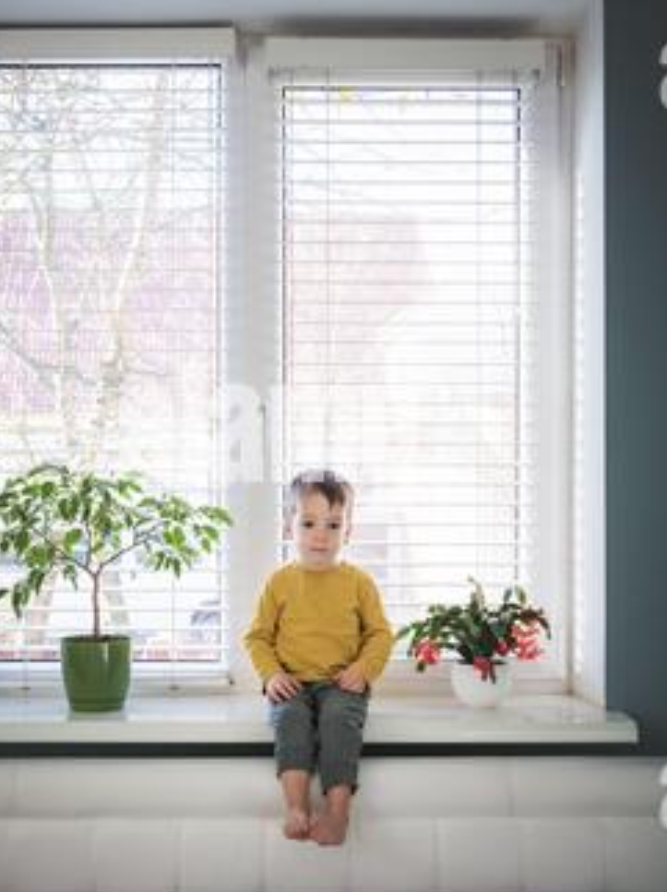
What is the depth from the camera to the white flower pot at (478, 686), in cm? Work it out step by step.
Opposite edges: (451, 684), (512, 684)
Real size parallel to the image plane ≈ 12.6 cm
Apparent size = 512 − 451 = 61 px
Focal length ≈ 1240 px
Distance = focal length × real size ÷ apparent size = 1240 × 12.6 ÷ 61 = 256.1 cm
